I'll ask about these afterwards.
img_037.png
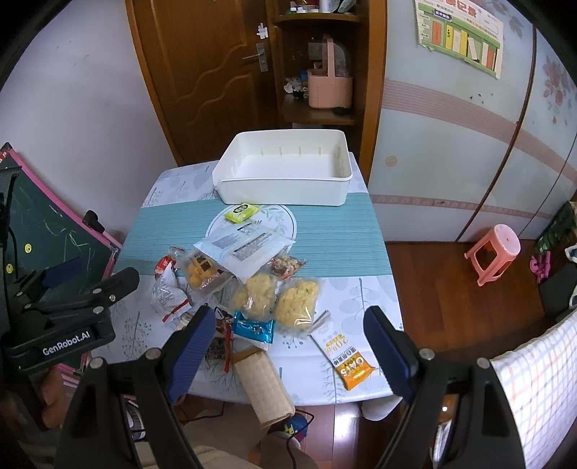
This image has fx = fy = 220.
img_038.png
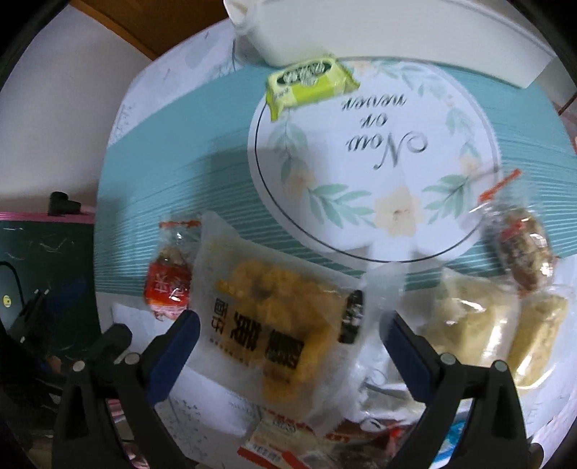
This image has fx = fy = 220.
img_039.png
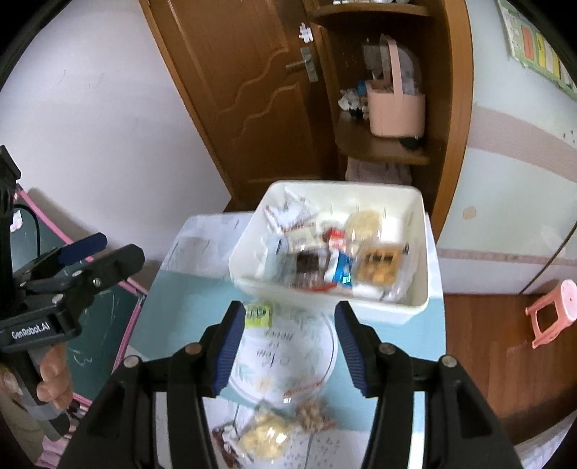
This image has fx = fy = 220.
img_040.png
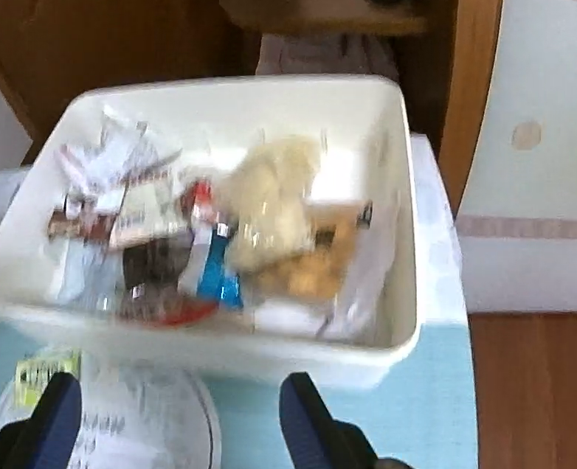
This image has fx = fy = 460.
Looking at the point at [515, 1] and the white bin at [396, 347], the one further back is the point at [515, 1].
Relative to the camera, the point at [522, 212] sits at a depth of 0.721 m.
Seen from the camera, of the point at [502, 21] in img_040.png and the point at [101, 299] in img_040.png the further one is the point at [502, 21] in img_040.png.
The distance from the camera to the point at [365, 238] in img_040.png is 0.297 m.
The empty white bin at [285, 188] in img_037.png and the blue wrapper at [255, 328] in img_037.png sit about 0.289 m from each other.
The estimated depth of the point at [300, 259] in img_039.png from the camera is 0.382 m.
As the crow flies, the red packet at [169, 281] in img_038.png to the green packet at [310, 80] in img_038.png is 0.184 m.
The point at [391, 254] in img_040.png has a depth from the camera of 0.297 m.
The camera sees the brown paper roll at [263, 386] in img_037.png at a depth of 0.280 m.
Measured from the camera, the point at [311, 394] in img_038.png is 0.098 m away.
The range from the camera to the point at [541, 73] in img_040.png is 0.498 m.
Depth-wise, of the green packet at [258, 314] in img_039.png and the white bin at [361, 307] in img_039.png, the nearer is the white bin.
